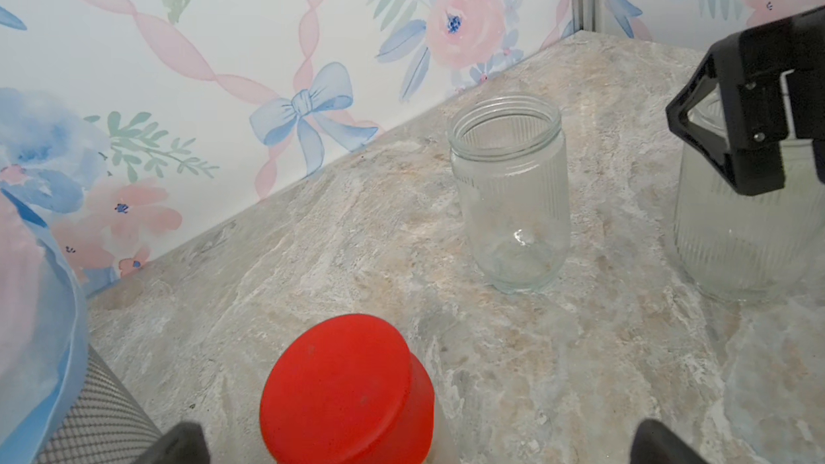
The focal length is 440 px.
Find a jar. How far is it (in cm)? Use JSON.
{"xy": [510, 155], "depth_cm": 27.1}
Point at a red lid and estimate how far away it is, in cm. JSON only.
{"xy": [347, 395], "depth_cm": 17.4}
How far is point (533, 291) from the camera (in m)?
0.352
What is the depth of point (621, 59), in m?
0.614
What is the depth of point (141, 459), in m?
0.076
